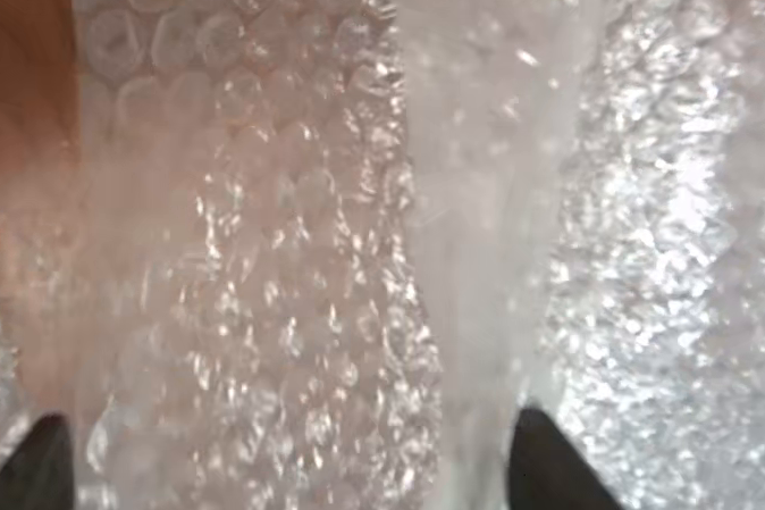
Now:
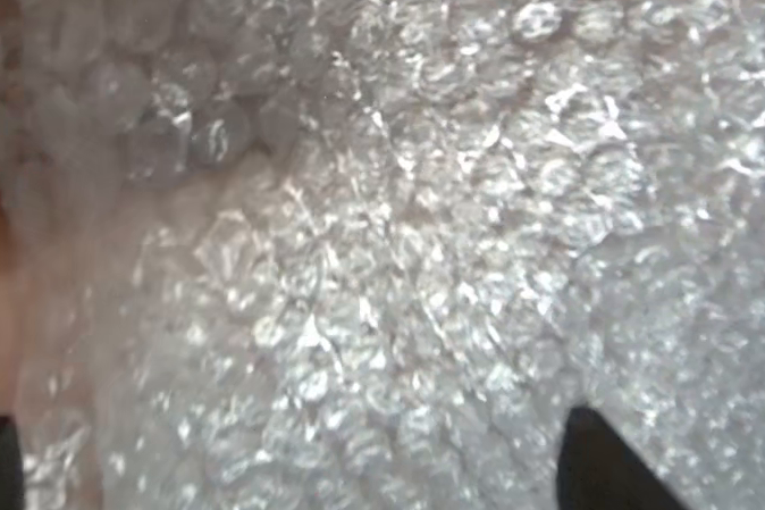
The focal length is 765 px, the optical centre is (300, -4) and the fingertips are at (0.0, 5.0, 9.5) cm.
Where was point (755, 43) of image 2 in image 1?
[671, 137]
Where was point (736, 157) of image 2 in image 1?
[650, 234]
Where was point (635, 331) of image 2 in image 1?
[561, 397]
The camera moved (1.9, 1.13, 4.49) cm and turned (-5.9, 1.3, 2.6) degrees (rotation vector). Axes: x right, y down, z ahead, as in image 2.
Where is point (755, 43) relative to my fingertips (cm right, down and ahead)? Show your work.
Same point in image 1: (671, 137)
Lens distortion: small, but non-square pixels can throw off triangulation
Estimated depth ≈ 14.3 cm
Right of the camera = (x - centre x) * depth / focal length = (755 - 300) * 14.3 / 765 = 8.5 cm
Down from the camera = (y - centre y) * depth / focal length = (43 - (-4)) * 14.3 / 765 = 0.9 cm
Offset = (right, down, depth) - fingertips = (8.5, 0.9, 14.3) - (0.0, 5.0, 9.5) = (8.5, -4.1, 4.8) cm
Is that point where the fingertips would close? no
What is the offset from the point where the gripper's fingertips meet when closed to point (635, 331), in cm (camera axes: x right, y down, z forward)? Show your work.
Same point in image 1: (561, 397)
Lens distortion: small, but non-square pixels can throw off triangulation
Estimated depth ≈ 15.7 cm
Right of the camera ≈ 6.9 cm
Down from the camera ≈ 6.4 cm
Offset = (right, down, depth) - fingertips = (6.9, 6.4, 15.7) - (0.0, 5.0, 9.5) = (6.9, 1.4, 6.2) cm
Is that point where the fingertips would close? no
